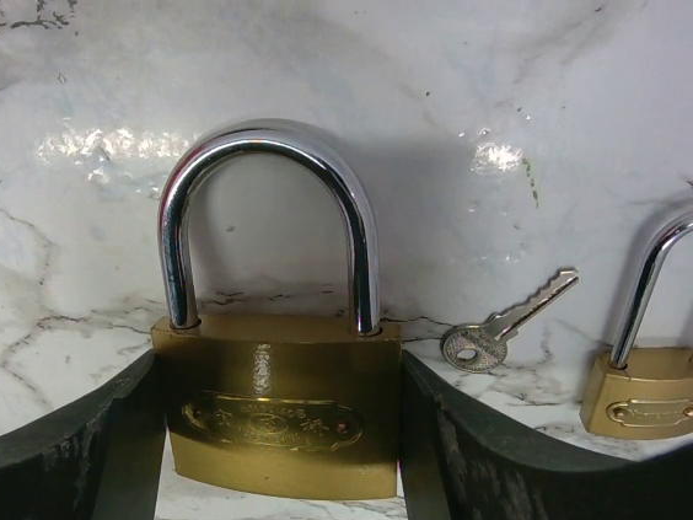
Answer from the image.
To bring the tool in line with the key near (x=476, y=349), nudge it right.
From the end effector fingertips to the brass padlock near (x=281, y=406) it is 2.6 centimeters.
